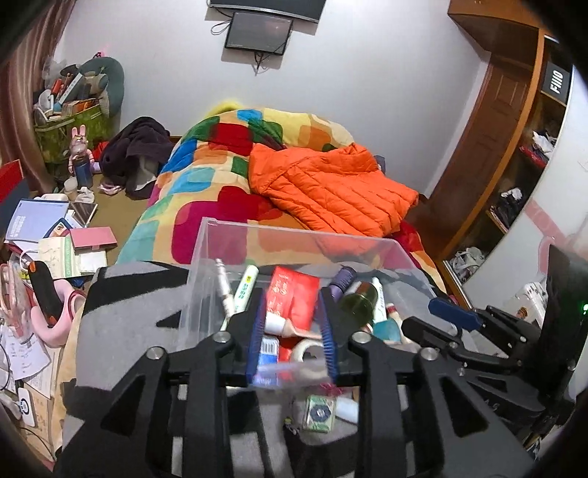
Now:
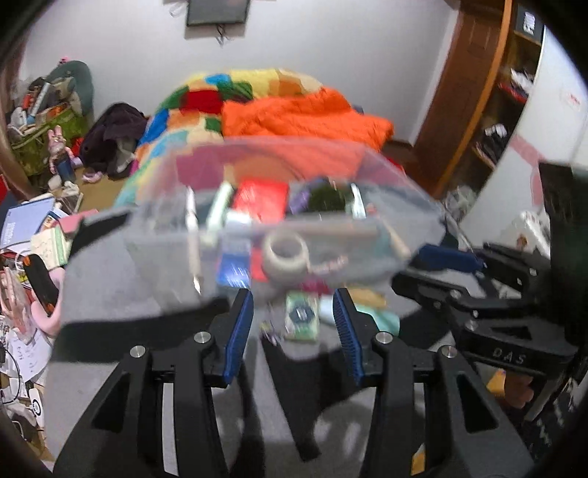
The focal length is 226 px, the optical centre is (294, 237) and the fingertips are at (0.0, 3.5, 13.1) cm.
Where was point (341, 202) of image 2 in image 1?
[367, 309]
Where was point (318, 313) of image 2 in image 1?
[334, 411]
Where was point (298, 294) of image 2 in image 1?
[318, 397]
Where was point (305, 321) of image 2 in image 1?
[323, 418]
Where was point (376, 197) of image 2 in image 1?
[395, 289]
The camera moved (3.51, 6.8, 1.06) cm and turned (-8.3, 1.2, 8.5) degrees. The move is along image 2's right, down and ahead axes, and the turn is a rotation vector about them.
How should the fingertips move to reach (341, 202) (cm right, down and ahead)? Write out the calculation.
In image 1: (367, 309)
Lens distortion: too large to triangulate
Depth ≈ 21.1 cm
Right of the camera ≈ 4.5 cm
Down from the camera ≈ -3.4 cm
From the fingertips = (right, down, depth) − fingertips = (4.5, -3.4, 21.1) − (0.0, 3.5, 13.1) = (4.5, -6.9, 8.0) cm
Would the fingertips close on that exact spot? no
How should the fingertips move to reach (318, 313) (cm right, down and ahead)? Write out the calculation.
In image 1: (334, 411)
Lens distortion: too large to triangulate
Depth ≈ 16.9 cm
Right of the camera ≈ 1.9 cm
Down from the camera ≈ 5.9 cm
From the fingertips = (right, down, depth) − fingertips = (1.9, 5.9, 16.9) − (0.0, 3.5, 13.1) = (1.9, 2.4, 3.8) cm
Would the fingertips close on that exact spot? no
